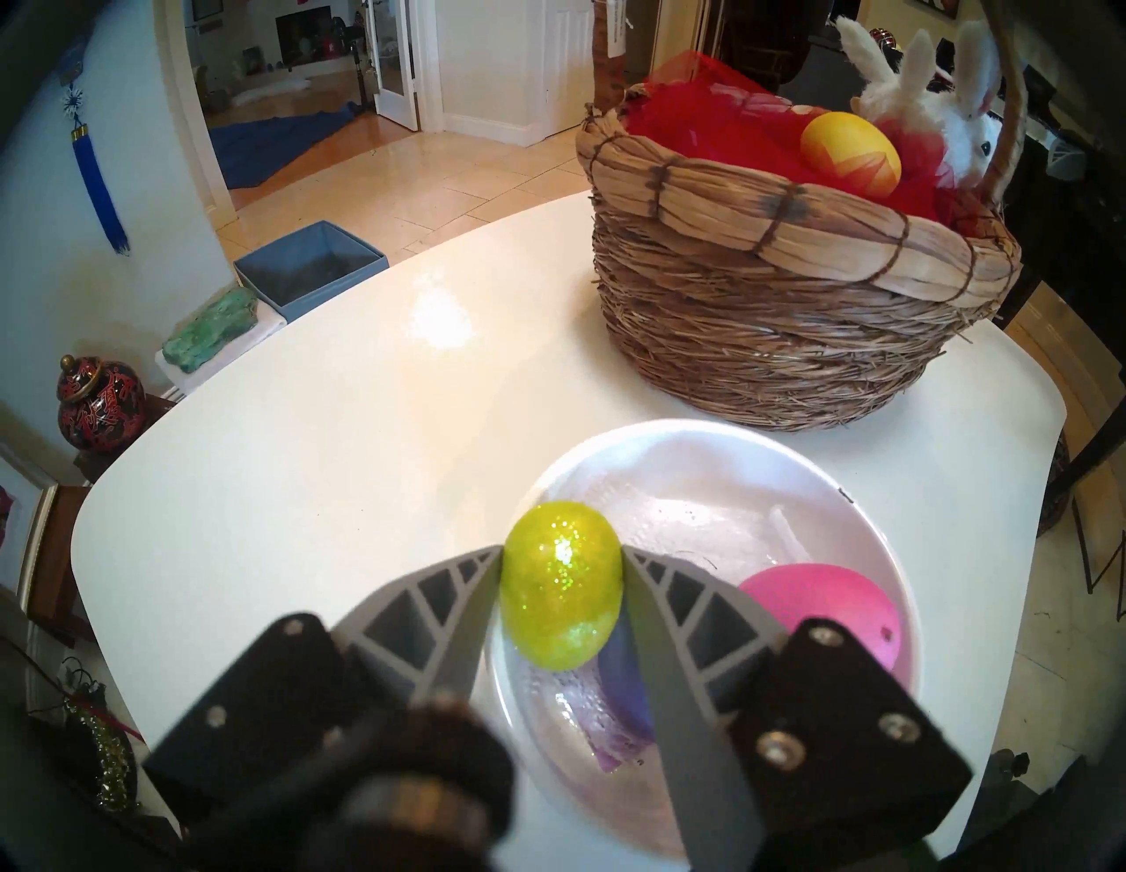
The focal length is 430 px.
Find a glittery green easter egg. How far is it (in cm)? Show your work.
Location: (561, 573)
Endpoints: (551, 670), (571, 502)
Span in pixels = sqrt((571 - 551)**2 + (670 - 502)**2) = 169 px
True span ~ 4.4 cm
Distance from the camera = focal length * true span / span in pixels = 430 * 4.4 / 169 = 11.2 cm
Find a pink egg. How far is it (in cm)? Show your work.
Location: (795, 591)
Endpoints: (753, 575), (900, 631)
Span in pixels = sqrt((900 - 753)**2 + (631 - 575)**2) = 157 px
True span ~ 4.4 cm
Distance from the camera = focal length * true span / span in pixels = 430 * 4.4 / 157 = 12.1 cm
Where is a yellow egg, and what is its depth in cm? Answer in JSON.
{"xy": [846, 147], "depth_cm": 17.3}
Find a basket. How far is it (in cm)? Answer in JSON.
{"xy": [772, 301], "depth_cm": 16.1}
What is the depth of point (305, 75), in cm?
351.8
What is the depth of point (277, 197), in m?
2.143
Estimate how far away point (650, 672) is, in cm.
8.7
